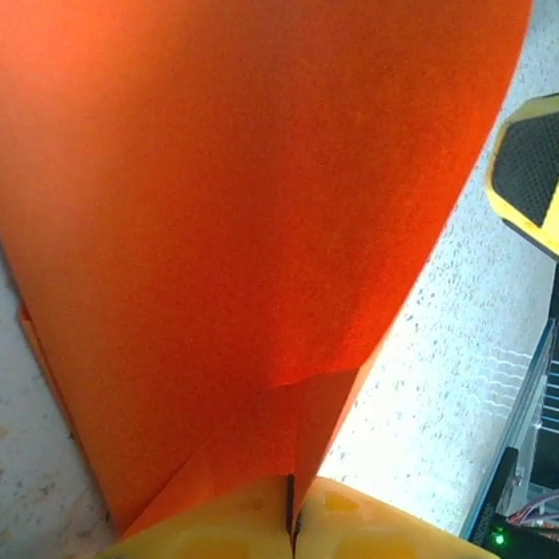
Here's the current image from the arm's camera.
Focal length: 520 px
Relative to the jaws, the side-to-side position of the orange paper located at x=221, y=181 is 12 mm to the left.
The gripper's remaining advance to be level with the orange paper located at x=221, y=181 is 14 mm.
The gripper, to aim squarely at the orange paper located at x=221, y=181, must move in the image up.
